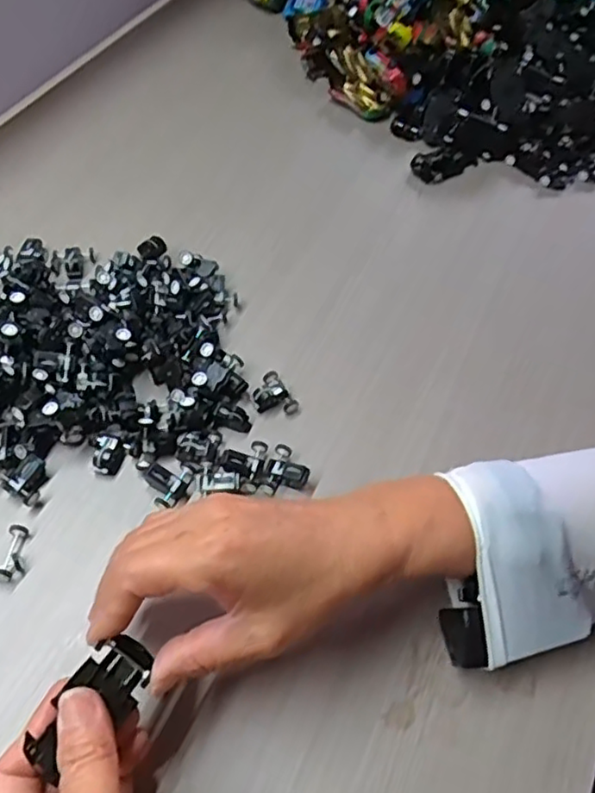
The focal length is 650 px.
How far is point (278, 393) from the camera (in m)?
0.42
